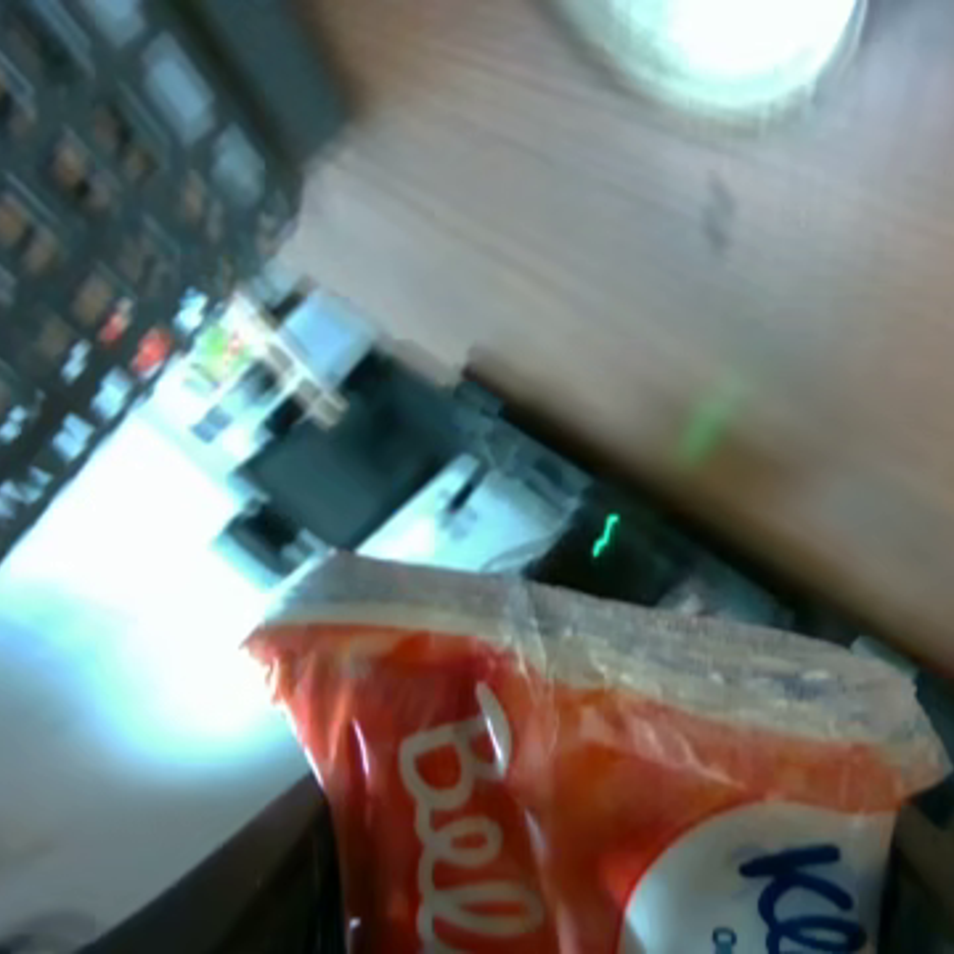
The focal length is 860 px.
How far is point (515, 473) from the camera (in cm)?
49.7
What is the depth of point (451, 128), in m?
0.286
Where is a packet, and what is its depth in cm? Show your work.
Pixel: (618, 772)
Endpoints: (303, 746), (891, 827)
Size in the image = √((891 - 303)² + (827 - 746)²) = 594 px
Actual size ≈ 5.8 cm
Distance from the camera = focal length · actual size / size in the image = 860 · 5.8 / 594 = 8.4 cm
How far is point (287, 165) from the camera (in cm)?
33.0
